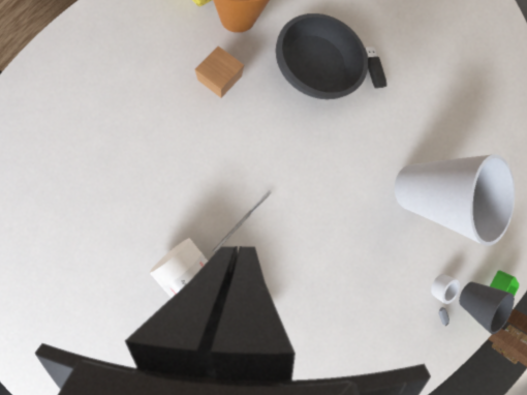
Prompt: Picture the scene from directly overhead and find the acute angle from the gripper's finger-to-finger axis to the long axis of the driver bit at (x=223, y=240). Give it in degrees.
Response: 46°.

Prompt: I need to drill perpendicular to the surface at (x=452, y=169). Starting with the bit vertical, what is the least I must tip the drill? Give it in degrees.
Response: 84°.

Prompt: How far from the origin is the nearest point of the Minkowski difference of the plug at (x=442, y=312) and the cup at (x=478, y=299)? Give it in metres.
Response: 0.027 metres.

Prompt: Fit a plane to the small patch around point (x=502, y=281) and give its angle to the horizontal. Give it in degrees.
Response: 89°.

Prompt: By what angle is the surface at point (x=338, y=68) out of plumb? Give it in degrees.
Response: 90°.

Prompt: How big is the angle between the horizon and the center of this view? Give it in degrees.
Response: 80°.

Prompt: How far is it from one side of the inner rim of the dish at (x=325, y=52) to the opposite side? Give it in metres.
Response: 0.076 metres.

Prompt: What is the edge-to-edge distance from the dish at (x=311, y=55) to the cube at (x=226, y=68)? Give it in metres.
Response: 0.030 metres.

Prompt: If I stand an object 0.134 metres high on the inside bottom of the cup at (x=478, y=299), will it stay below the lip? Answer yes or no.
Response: No.

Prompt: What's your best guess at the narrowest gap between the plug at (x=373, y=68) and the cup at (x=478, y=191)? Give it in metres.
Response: 0.085 metres.

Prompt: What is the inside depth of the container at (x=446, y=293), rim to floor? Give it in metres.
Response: 0.020 metres.

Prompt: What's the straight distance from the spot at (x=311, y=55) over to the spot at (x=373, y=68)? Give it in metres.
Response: 0.064 metres.

